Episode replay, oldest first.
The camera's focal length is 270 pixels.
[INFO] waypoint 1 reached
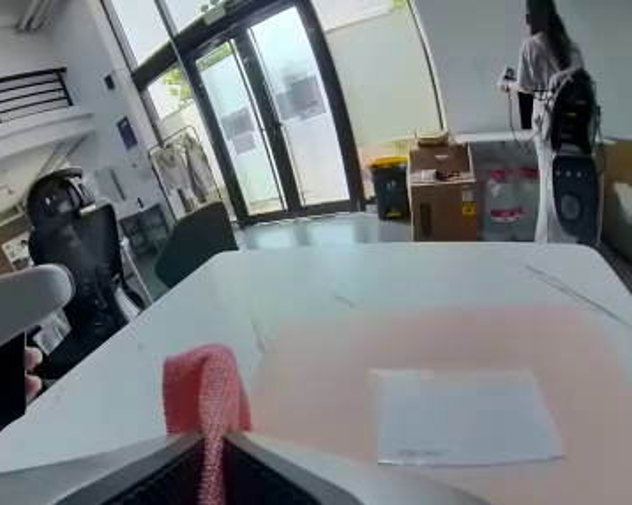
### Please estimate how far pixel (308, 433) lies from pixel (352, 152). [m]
The actual distance between pixel (308, 433) and pixel (352, 152) is close to 3.01 m.

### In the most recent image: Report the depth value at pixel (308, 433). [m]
The distance from the camera to pixel (308, 433) is 0.18 m.

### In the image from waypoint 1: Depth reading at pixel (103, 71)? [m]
Measured from the camera, pixel (103, 71) is 2.77 m away.

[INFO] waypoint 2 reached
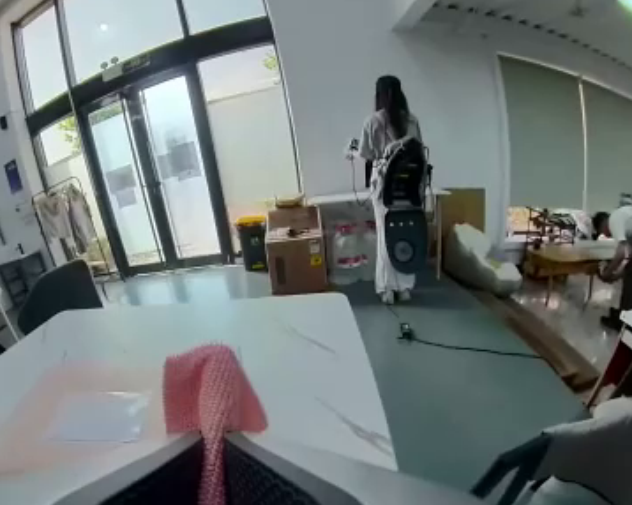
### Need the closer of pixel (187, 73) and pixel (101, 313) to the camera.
Pixel (187, 73) and pixel (101, 313) differ in depth, and the closer of them is pixel (101, 313).

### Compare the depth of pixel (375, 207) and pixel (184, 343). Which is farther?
As for pixel (375, 207) and pixel (184, 343), the farther away is pixel (375, 207).

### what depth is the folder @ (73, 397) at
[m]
The z-distance from the camera to the folder @ (73, 397) is 0.21 m.

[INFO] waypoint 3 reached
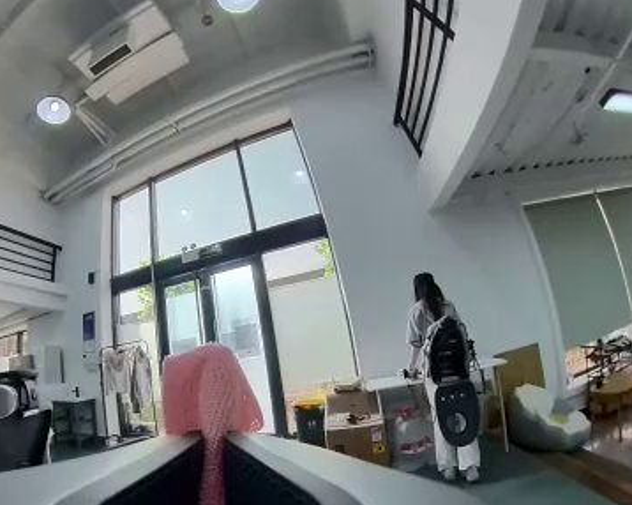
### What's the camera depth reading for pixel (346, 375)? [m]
Looking through the camera, pixel (346, 375) is about 2.86 m away.

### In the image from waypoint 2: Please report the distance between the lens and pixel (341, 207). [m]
The distance from the camera to pixel (341, 207) is 2.40 m.

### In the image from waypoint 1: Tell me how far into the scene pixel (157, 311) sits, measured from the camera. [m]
The image puts pixel (157, 311) at a depth of 0.39 m.

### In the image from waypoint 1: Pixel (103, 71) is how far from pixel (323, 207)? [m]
The estimated distance from pixel (103, 71) to pixel (323, 207) is 3.66 m.

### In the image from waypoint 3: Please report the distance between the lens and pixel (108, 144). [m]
Relative to the camera, pixel (108, 144) sits at a depth of 3.69 m.

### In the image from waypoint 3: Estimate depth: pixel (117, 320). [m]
Pixel (117, 320) has a depth from the camera of 3.26 m.

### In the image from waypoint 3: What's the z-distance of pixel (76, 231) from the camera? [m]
Along the camera's viewing axis, pixel (76, 231) is 3.57 m out.

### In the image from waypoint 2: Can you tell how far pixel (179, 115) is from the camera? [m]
Pixel (179, 115) sits 2.68 m from the camera.

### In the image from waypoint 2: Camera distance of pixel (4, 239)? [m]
The z-distance from the camera to pixel (4, 239) is 2.31 m.

